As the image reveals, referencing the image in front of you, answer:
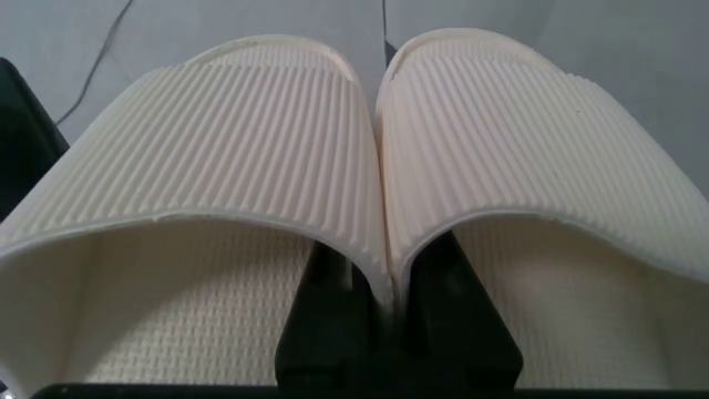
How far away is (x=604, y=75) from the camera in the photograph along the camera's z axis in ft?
1.050

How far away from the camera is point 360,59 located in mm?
783

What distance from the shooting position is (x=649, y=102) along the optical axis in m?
0.301

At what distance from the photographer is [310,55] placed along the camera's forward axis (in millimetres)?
164

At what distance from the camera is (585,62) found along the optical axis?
1.076 feet

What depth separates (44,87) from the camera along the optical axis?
934 mm
